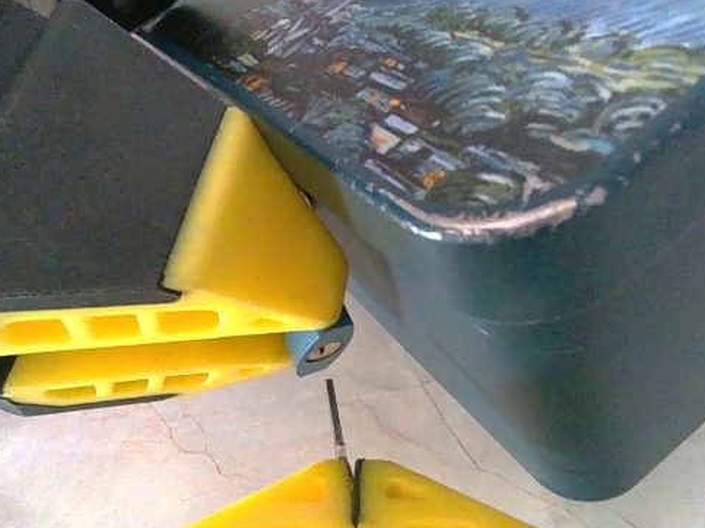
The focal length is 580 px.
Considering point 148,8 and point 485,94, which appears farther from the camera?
point 148,8

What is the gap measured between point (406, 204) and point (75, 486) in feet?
0.687

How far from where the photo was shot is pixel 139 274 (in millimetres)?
81

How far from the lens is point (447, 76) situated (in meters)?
0.085

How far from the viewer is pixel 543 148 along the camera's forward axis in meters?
0.068

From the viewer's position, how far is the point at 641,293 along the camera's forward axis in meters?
0.078

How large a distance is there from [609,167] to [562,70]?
1.9 cm

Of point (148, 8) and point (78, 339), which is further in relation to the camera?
point (148, 8)

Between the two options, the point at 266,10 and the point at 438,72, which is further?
the point at 266,10

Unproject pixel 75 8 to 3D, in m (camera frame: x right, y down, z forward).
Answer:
(-0.045, -0.042, 0.093)

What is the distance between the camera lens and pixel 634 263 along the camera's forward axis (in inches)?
2.85

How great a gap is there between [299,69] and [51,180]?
4.7cm

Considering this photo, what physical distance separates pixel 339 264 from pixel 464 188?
0.045 m

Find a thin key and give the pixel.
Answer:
[336, 419]

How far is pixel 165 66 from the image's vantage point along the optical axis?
9.5 cm

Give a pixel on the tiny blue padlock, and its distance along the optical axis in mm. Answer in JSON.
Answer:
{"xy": [326, 343], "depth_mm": 114}

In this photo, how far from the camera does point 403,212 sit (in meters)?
0.071

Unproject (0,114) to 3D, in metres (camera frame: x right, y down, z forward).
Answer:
(-0.052, -0.022, 0.084)

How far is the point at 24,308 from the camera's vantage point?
0.078 meters
